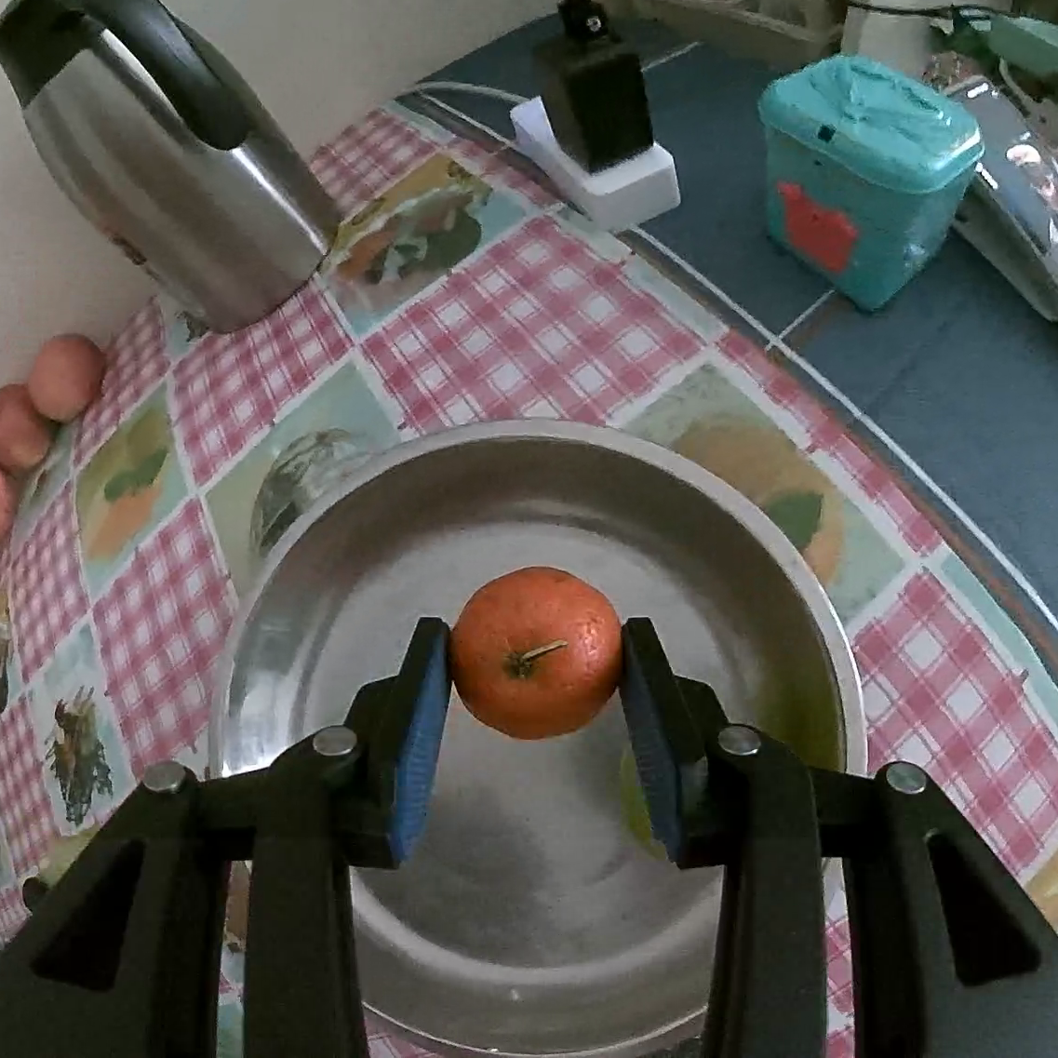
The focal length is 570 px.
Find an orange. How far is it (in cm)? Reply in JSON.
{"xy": [533, 644], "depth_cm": 10.5}
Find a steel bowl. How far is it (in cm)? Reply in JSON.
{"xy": [539, 925], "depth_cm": 16.3}
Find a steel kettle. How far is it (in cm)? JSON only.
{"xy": [140, 119], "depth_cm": 19.7}
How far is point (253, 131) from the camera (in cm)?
25.2
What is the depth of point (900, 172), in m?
0.141
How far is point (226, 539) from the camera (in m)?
0.267
